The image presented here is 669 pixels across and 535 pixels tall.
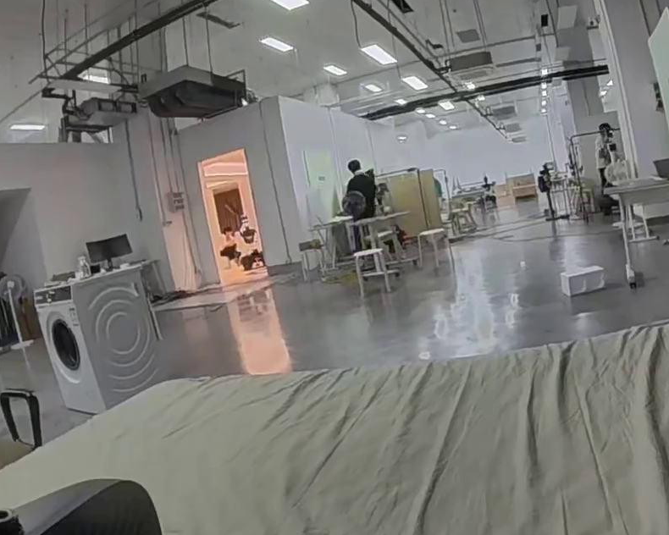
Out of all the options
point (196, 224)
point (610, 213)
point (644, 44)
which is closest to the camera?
point (644, 44)

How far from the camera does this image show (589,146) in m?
6.37

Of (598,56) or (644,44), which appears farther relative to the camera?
(598,56)

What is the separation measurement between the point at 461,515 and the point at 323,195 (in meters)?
7.51

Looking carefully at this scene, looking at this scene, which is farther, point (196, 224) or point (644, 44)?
point (196, 224)

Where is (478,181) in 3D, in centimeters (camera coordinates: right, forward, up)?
(224.0, 725.3, 136.4)

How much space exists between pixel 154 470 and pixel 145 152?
7.83m

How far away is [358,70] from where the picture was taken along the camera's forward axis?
794.8cm

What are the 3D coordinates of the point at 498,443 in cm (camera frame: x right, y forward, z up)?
(27.2, 75.8, -30.6)

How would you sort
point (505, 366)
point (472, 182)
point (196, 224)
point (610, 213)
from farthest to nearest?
1. point (196, 224)
2. point (472, 182)
3. point (610, 213)
4. point (505, 366)

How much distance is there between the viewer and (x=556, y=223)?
6.34 meters

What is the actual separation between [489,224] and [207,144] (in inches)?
194.16

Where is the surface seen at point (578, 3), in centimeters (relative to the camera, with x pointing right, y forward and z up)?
(357.6, 594.9, 409.2)

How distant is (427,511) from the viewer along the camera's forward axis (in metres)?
0.63

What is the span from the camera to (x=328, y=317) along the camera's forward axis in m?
4.47

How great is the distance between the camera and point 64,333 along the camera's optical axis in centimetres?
280.2

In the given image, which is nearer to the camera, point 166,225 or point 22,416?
point 22,416

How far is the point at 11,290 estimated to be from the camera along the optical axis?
20.895 ft

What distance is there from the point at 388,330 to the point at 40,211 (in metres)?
5.89

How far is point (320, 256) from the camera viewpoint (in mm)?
7133

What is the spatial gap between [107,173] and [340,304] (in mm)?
5304

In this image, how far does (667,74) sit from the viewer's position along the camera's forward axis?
335.0 cm

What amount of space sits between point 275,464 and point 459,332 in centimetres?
242.4
